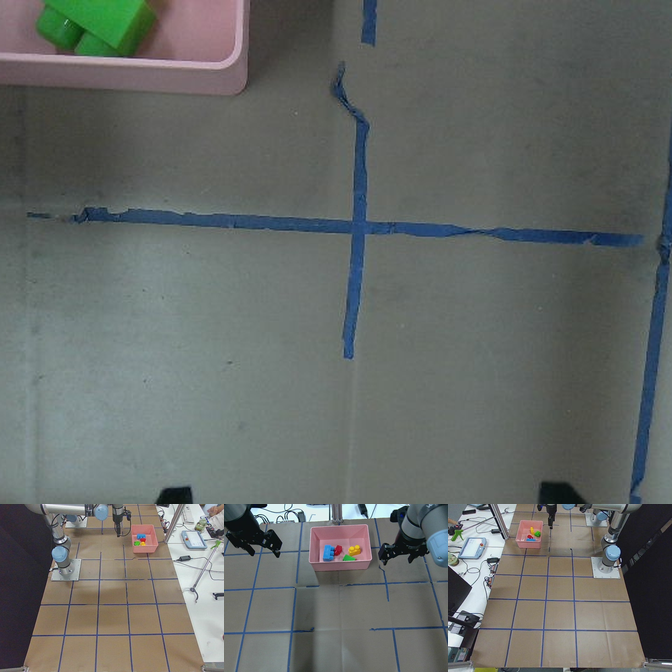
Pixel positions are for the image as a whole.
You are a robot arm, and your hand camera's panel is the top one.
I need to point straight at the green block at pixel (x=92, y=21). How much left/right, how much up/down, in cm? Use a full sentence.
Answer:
Relative to where the gripper currently aims, the green block at pixel (x=92, y=21) lies 16.7 cm to the left and 21.5 cm up.
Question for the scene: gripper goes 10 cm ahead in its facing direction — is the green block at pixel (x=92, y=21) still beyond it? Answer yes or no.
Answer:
Yes
